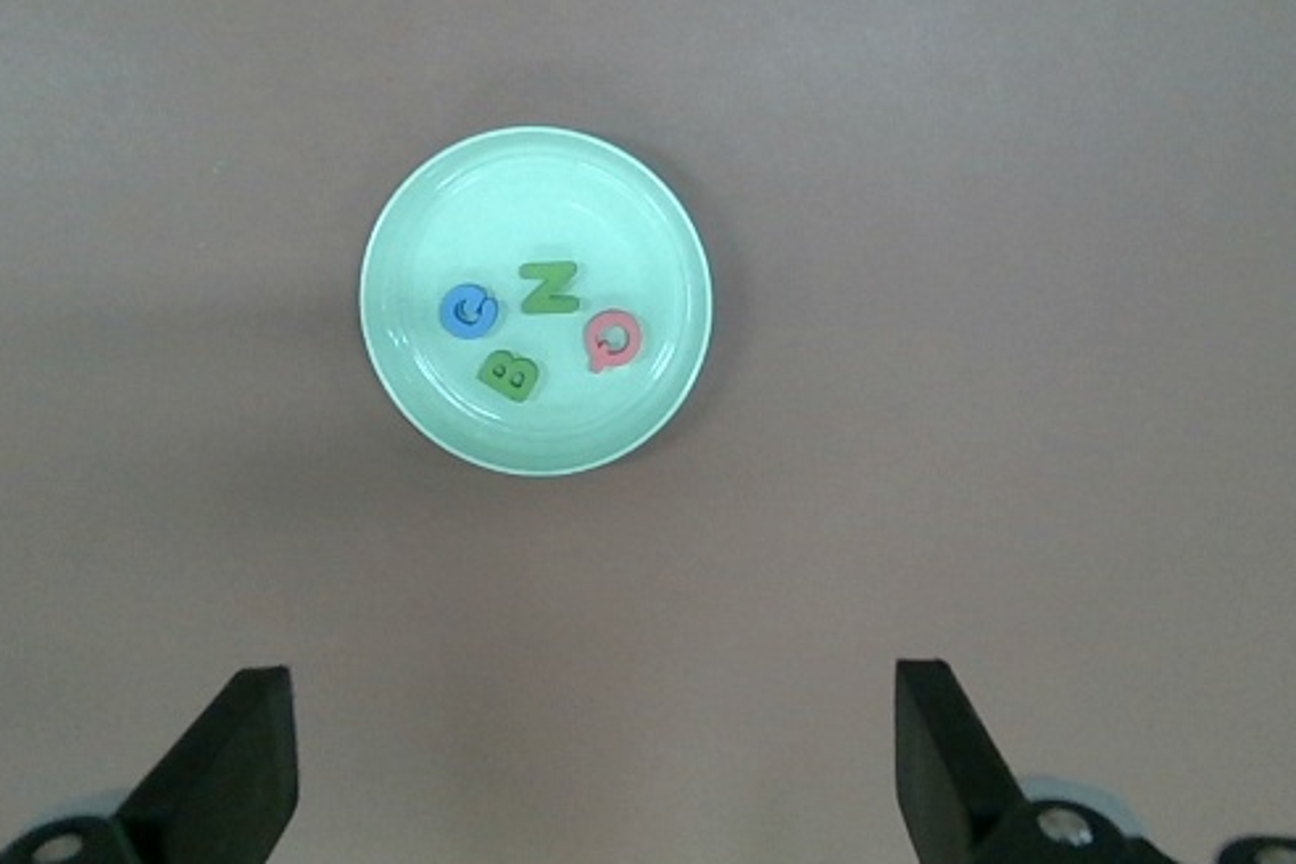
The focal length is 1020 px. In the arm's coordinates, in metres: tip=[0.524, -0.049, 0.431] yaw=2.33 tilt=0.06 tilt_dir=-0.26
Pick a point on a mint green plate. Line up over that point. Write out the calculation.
Mint green plate: pixel (536, 267)
Where the gripper would land: (671, 305)
Error right in the image ≈ -0.078 m
Error up in the image ≈ 0.022 m
Image right, in the arm's axes = (cos(yaw), sin(yaw)) = (cos(2.33), sin(2.33)) = (-0.688, 0.725)
Image up, in the arm's axes = (-sin(yaw), cos(yaw)) = (-0.725, -0.688)
Move = error right × image right + error up × image up = -0.078 × (-0.688, 0.725) + 0.022 × (-0.725, -0.688) = (0.038, -0.072) m
Goal = tip + move = (0.524, -0.049) + (0.038, -0.072) = (0.562, -0.121) m
Distance to move = √(0.038² + (-0.072)²) = 0.081 m
Lined up already (within 0.02 m)? 0.081 ≥ 0.02, so no
